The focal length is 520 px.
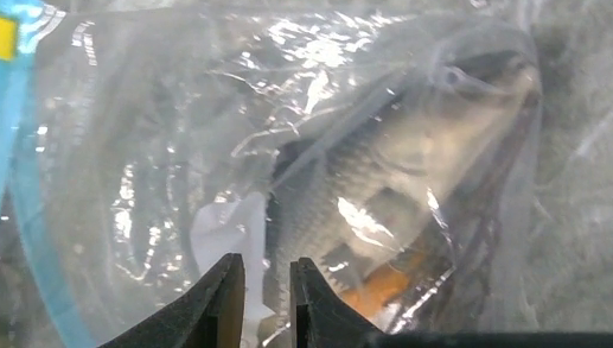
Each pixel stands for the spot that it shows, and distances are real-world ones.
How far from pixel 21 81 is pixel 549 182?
0.694ft

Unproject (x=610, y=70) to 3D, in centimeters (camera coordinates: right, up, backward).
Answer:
(11.6, 3.9, -20.3)

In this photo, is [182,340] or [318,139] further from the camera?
[318,139]

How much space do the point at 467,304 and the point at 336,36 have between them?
0.434ft

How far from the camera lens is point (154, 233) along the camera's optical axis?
1.002 ft

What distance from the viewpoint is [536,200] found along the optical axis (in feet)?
0.736

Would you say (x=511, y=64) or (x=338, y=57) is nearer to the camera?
(x=511, y=64)

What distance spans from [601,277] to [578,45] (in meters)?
0.098

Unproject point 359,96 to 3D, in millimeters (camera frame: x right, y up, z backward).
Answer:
(23, 34, -231)

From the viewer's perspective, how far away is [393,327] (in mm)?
219

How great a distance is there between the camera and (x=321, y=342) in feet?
0.271

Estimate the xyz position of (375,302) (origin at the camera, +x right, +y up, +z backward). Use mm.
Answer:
(29, -55, -220)

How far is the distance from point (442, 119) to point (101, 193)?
0.712ft

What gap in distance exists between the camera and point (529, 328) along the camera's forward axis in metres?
0.239

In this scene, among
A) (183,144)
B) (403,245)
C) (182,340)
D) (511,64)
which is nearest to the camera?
(182,340)

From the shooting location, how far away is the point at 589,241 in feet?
0.724

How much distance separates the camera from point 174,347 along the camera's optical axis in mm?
80

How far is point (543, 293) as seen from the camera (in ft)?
0.764

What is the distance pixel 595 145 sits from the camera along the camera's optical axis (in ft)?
0.692

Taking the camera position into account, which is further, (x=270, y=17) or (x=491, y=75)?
(x=270, y=17)

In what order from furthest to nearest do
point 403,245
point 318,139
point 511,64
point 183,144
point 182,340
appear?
point 183,144 → point 318,139 → point 403,245 → point 511,64 → point 182,340

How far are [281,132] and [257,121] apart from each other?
0.047ft

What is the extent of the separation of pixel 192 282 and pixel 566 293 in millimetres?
200
